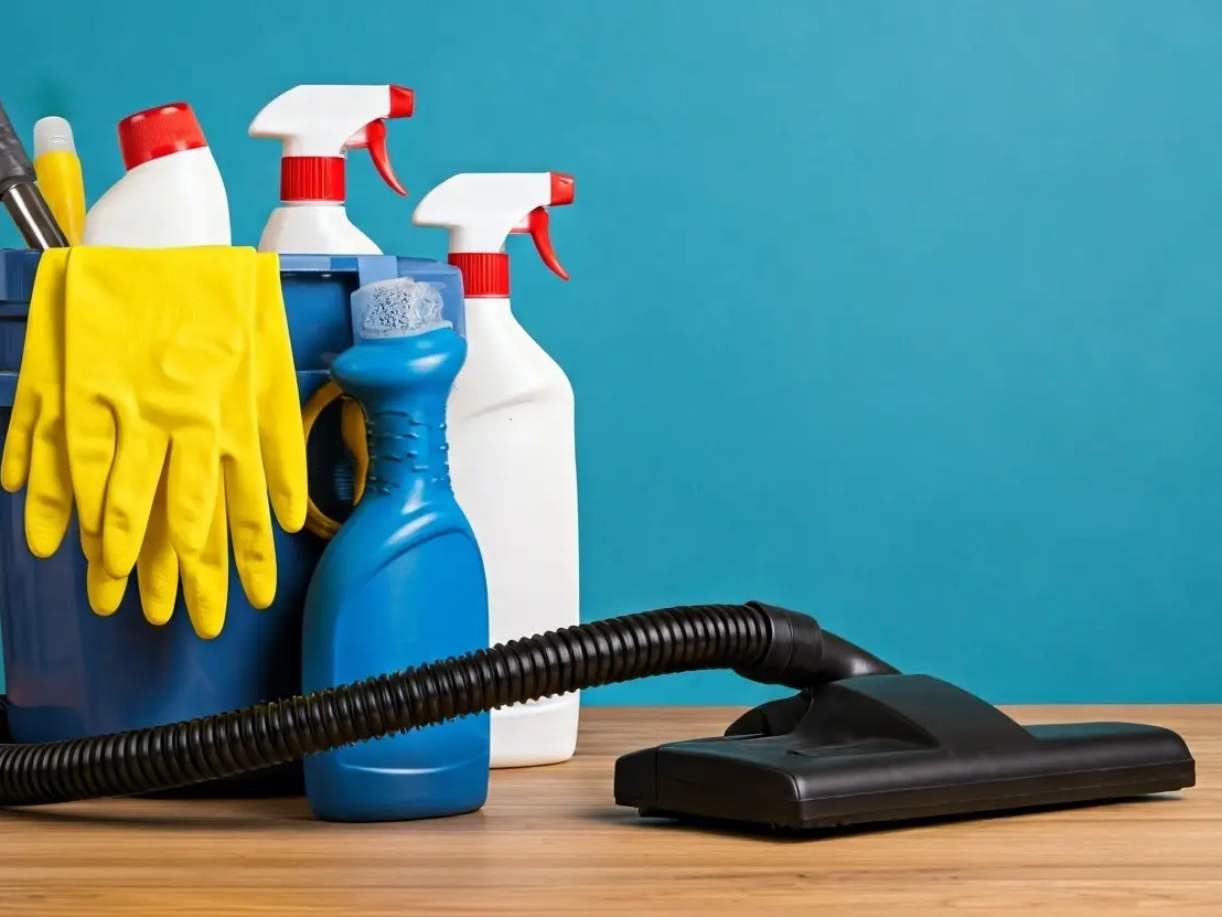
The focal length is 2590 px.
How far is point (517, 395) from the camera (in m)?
1.38
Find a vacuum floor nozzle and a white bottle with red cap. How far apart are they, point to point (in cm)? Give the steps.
Vacuum floor nozzle: at (893, 759), depth ~ 119.9 cm
White bottle with red cap: at (514, 440), depth ~ 138.0 cm
Difference across the image ~ 23.1 cm
Depth difference = 138.0 - 119.9 = 18.1 cm
Total distance = sqrt(difference across the image**2 + depth difference**2) = sqrt(23.1**2 + 18.1**2) = 29.3 cm
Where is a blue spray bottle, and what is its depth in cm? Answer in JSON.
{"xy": [398, 567], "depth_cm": 122.7}
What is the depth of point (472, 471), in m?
1.38
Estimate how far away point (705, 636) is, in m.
1.23
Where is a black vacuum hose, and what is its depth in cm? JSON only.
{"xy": [372, 708], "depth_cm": 117.7}
